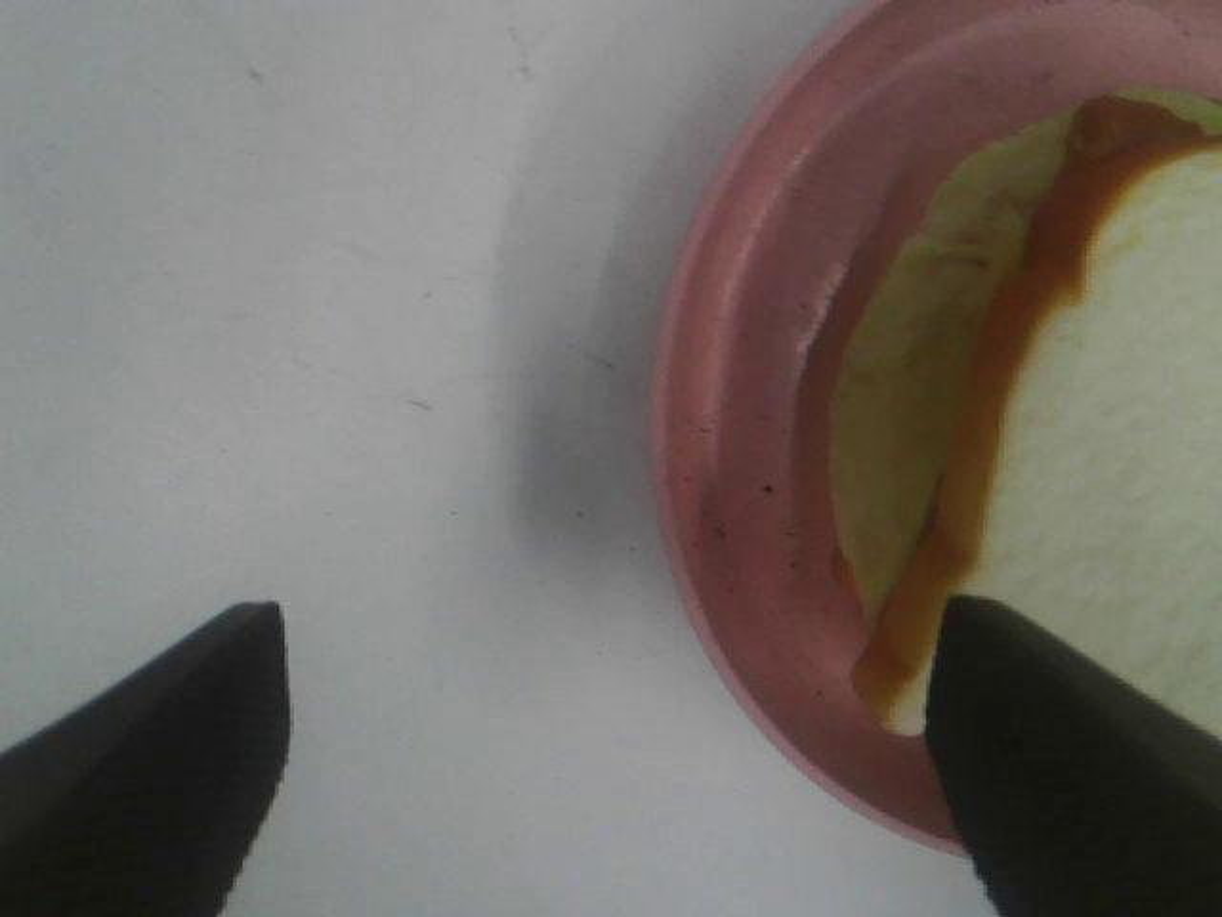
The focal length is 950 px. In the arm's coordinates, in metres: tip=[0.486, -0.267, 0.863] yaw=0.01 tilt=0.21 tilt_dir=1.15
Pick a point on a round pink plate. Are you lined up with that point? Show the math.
Round pink plate: pixel (736, 478)
Going straight down, the gripper lands at: (559, 470)
Offset right in the image ≈ 0.043 m
Offset up in the image ≈ -0.002 m
Image right, in the arm's axes = (cos(yaw), sin(yaw)) = (cos(0.01), sin(0.01)) = (1.000, 0.010)
Image up, in the arm's axes = (-sin(yaw), cos(yaw)) = (-0.010, 1.000)
Move = offset right × image right + offset up × image up = 0.043 × (1.000, 0.010) + (-0.002) × (-0.010, 1.000) = (0.043, -0.002) m
New position = tip + move = (0.486, -0.267) + (0.043, -0.002) = (0.529, -0.269) m
Length of the move = √(0.043² + (-0.002)²) = 0.043 m
Lined up (within 0.02 m)? 0.043 ≥ 0.02, so no
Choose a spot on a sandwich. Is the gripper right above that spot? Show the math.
Sandwich: pixel (1117, 363)
Going straight down, the gripper lands at: (559, 470)
Offset right in the image ≈ 0.106 m
Offset up in the image ≈ 0.031 m
Image right, in the arm's axes = (cos(yaw), sin(yaw)) = (cos(0.01), sin(0.01)) = (1.000, 0.010)
Image up, in the arm's axes = (-sin(yaw), cos(yaw)) = (-0.010, 1.000)
Move = offset right × image right + offset up × image up = 0.106 × (1.000, 0.010) + 0.031 × (-0.010, 1.000) = (0.106, 0.032) m
New position = tip + move = (0.486, -0.267) + (0.106, 0.032) = (0.592, -0.235) m
Length of the move = √(0.106² + 0.032²) = 0.111 m
Lined up (within 0.02 m)? 0.111 ≥ 0.02, so no
